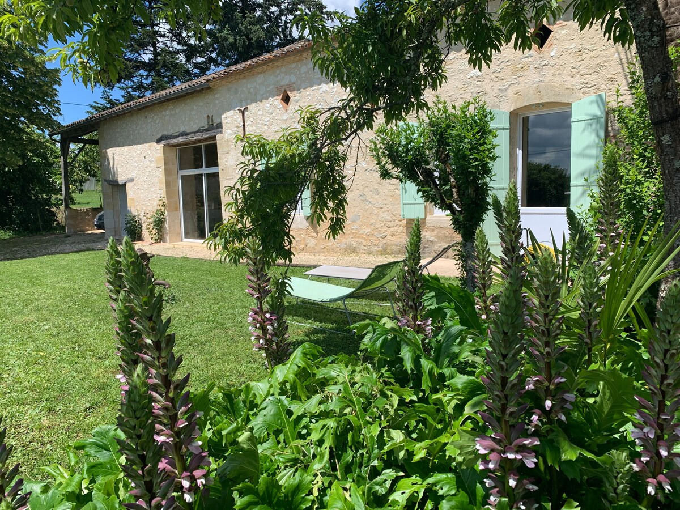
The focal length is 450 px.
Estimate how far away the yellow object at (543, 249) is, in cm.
185.4
